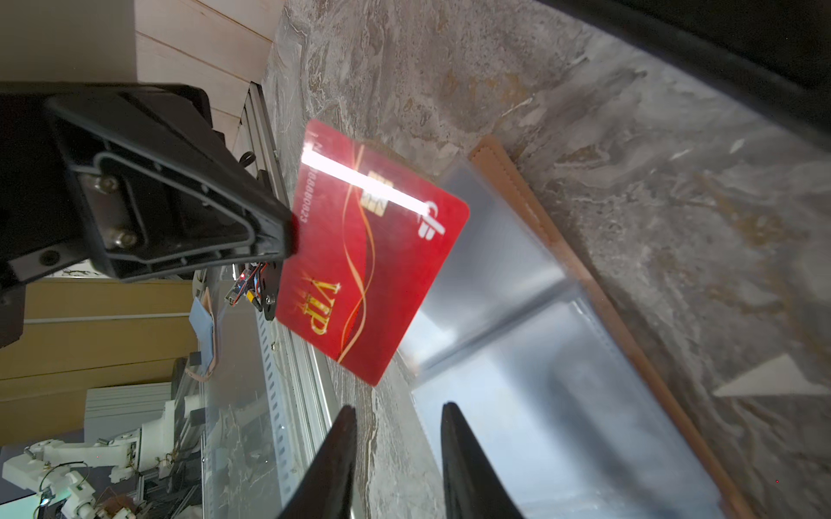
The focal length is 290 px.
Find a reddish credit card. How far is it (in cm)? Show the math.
Location: (379, 224)
Opposite edges: (294, 224), (425, 295)
Size in the image = sqrt((425 - 294)^2 + (295 - 224)^2) = 149 px
Real size ≈ 5.0 cm
Distance from the camera = focal length * real size / size in the image = 290 * 5.0 / 149 = 9.7 cm
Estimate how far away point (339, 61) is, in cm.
27.5
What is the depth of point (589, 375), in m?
0.10
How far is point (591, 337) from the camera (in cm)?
10.1
